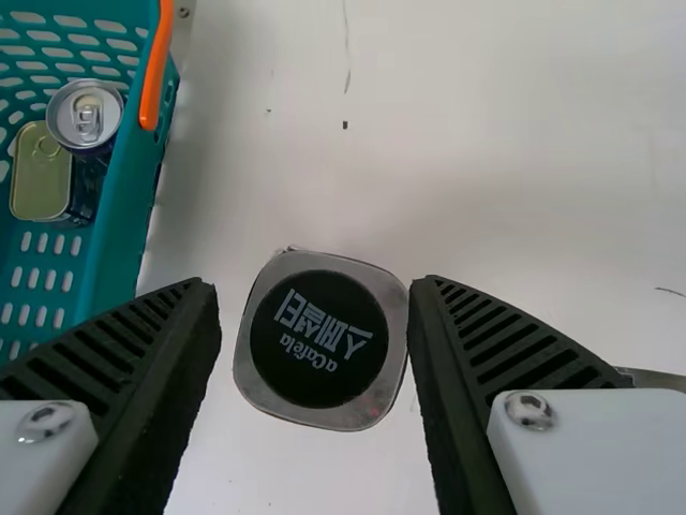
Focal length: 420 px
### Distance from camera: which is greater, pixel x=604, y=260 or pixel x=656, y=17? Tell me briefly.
pixel x=656, y=17

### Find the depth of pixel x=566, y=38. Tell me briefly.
Maybe 334 millimeters.

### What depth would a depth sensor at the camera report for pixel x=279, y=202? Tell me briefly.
Maybe 299 millimeters.

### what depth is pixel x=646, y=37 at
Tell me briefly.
336 millimeters from the camera.

